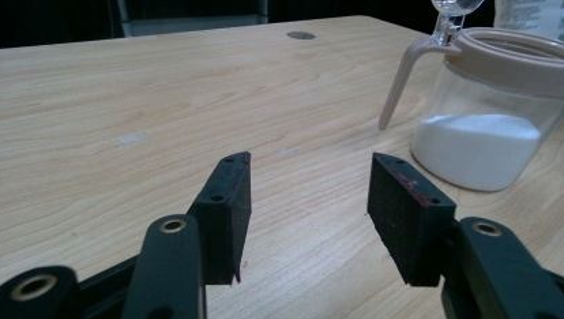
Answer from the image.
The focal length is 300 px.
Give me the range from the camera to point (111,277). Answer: 62 mm
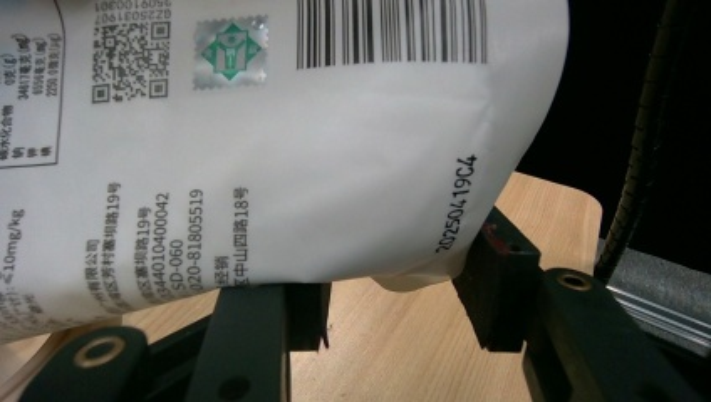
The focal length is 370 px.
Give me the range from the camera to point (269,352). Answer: 50 mm
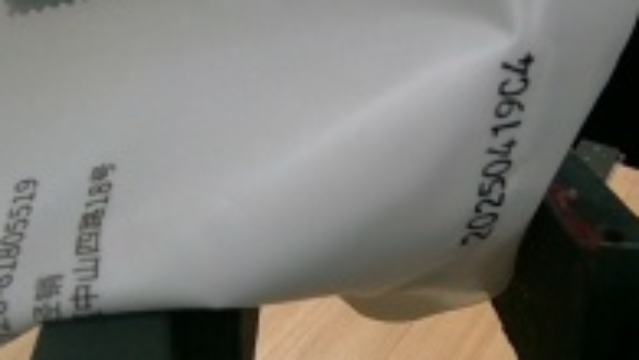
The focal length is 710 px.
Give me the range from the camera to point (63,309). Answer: 63 mm
